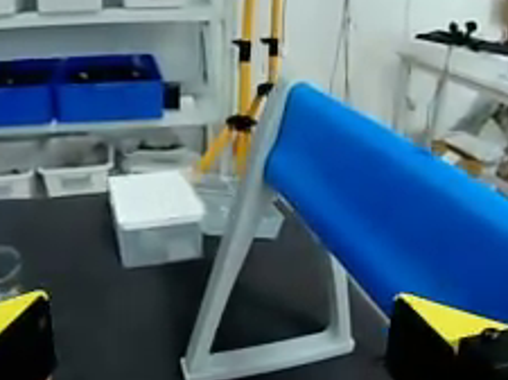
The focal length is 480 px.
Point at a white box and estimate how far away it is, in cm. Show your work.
Position in the image: (156, 216)
Opposite edges: (114, 223), (203, 210)
Size in pixels = √((203 − 114)² + (223 − 210)²) = 90 px
Real size ≈ 10.7 cm
Distance from the camera = focal length × real size ÷ size in pixels = 480 × 10.7 ÷ 90 = 57.1 cm
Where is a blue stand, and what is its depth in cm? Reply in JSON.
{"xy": [463, 227], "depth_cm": 15.9}
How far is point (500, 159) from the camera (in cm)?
244.4
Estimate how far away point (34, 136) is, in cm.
209.8
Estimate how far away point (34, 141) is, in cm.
208.9
